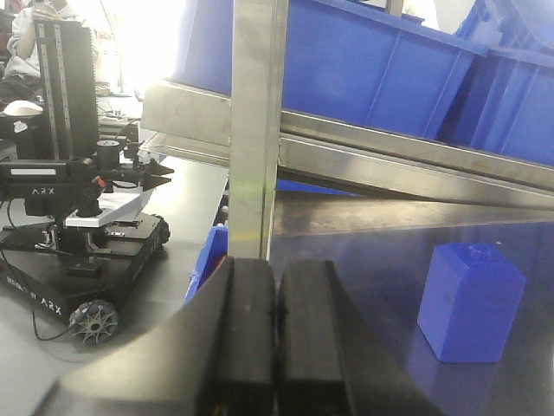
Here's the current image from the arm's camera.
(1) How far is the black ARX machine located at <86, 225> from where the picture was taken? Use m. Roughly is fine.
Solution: ~1.24 meters
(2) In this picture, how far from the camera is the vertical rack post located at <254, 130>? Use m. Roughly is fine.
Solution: ~0.54 meters
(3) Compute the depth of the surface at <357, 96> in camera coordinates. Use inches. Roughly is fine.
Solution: ~25 inches
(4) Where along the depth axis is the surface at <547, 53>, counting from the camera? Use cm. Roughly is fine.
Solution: ~60 centimeters
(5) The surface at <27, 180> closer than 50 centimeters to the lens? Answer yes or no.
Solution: No
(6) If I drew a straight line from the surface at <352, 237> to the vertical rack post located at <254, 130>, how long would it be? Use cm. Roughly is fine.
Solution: ~19 centimeters
